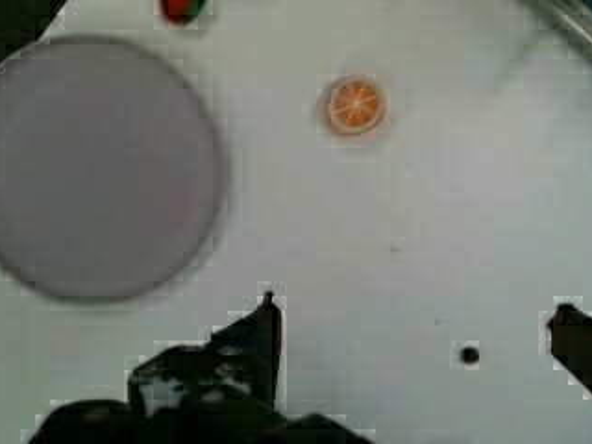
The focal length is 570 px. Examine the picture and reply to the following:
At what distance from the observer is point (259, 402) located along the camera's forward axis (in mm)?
100

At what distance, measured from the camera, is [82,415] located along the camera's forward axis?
9.3 centimetres

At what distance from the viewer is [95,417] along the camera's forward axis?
9.2 centimetres

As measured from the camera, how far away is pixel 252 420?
9.2cm

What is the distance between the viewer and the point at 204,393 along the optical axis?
0.101m

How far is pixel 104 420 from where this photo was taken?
91 mm
